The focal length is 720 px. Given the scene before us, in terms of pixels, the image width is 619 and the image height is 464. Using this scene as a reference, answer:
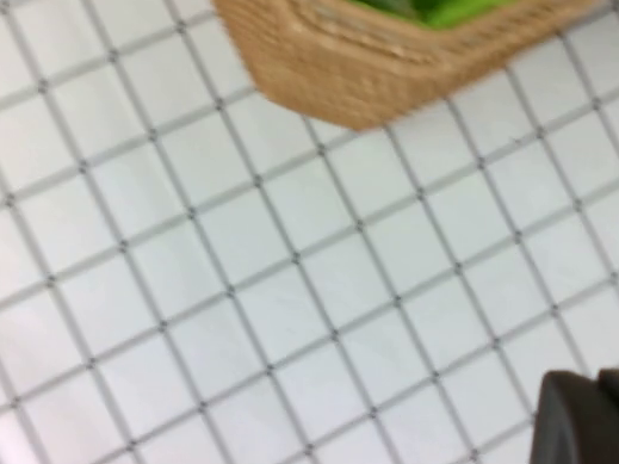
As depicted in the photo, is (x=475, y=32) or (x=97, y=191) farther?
(x=97, y=191)

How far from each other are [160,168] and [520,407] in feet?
0.819

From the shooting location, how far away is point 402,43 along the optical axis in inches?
11.78

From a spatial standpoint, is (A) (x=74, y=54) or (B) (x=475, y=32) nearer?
(B) (x=475, y=32)

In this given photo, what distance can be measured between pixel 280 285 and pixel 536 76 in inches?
7.88

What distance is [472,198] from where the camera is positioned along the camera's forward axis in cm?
43.1

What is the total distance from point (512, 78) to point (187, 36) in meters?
0.194

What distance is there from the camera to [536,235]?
0.435 meters

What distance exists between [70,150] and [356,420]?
0.219 meters

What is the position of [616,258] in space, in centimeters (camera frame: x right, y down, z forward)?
(18.5, 1.6, 44.1)

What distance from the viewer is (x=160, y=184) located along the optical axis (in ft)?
1.326

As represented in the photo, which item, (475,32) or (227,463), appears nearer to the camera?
(475,32)

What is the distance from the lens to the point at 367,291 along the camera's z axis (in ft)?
1.371

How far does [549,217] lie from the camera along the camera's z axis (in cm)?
43.7

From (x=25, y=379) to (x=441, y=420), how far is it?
0.232 metres

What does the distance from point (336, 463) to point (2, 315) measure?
200 mm

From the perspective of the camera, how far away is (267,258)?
41.1 centimetres

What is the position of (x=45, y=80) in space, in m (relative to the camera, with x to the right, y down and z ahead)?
(-0.145, -0.083, 0.399)

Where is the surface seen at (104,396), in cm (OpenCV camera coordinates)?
(-11.1, 8.9, 39.3)

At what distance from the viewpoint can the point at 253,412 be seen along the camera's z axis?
0.404 metres

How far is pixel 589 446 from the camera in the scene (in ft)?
0.301
